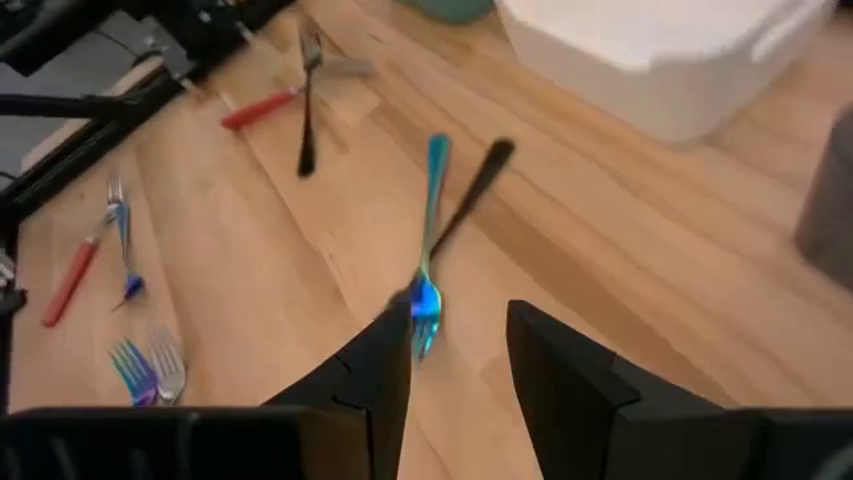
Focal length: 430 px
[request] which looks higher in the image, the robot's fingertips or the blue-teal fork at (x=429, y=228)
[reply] the blue-teal fork at (x=429, y=228)
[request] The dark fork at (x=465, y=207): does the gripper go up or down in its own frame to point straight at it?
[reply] down
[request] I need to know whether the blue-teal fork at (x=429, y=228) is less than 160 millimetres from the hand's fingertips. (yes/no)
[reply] no
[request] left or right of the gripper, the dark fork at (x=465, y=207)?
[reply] right
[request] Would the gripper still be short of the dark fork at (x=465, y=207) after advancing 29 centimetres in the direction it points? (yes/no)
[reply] no
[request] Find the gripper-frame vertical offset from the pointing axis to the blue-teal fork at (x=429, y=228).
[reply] 49 millimetres down
